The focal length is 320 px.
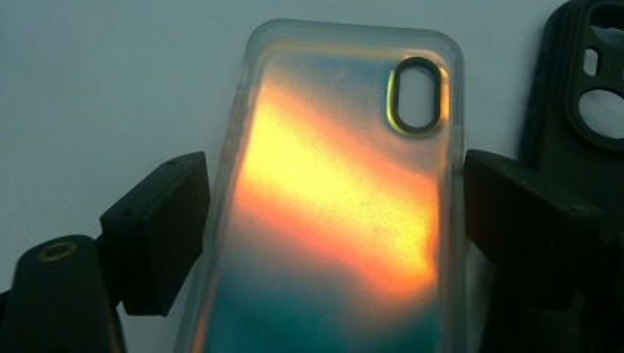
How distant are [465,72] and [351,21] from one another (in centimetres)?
4.8

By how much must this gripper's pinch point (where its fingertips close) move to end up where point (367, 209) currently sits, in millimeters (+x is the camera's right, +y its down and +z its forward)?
(6, 3, -25)

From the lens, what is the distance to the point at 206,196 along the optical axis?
8.4 centimetres

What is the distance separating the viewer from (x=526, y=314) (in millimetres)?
76

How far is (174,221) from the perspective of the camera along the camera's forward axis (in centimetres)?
6.9

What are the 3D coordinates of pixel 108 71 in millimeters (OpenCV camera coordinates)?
(-75, -39, 118)

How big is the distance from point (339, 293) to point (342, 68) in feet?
0.219

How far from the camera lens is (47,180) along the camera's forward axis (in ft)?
0.342

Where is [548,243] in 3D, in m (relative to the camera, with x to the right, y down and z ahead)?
(0.045, 0.013, 0.061)

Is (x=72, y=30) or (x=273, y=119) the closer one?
(x=273, y=119)

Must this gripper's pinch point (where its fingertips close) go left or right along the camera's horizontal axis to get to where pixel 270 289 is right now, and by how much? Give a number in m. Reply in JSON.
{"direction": "left", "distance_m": 0.019}

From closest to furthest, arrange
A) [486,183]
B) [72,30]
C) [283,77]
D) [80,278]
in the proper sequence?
[80,278] → [486,183] → [283,77] → [72,30]

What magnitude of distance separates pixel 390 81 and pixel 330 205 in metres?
0.043

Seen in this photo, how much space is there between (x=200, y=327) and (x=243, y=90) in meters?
0.077

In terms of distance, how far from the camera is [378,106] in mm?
96

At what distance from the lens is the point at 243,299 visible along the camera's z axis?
0.081 metres

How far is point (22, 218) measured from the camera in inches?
3.94

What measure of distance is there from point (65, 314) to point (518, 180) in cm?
8.6

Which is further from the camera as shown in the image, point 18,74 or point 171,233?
point 18,74

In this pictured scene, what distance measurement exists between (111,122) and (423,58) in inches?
4.26

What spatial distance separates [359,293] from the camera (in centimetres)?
8.1

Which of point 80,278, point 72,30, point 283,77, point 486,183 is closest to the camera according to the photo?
point 80,278

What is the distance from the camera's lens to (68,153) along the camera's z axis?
0.352 ft

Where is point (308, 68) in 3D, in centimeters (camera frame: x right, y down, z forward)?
(-0.1, -3.4, 10.1)

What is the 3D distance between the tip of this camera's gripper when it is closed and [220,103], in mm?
52

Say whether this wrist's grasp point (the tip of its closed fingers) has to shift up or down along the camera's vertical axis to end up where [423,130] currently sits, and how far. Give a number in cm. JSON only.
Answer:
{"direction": "up", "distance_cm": 2.0}
